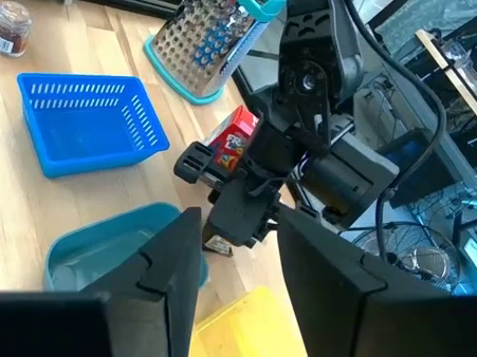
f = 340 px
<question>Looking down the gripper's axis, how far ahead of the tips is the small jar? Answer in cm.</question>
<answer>33.0</answer>
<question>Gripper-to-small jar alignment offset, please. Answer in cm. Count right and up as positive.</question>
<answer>(-24.0, 7.5)</answer>
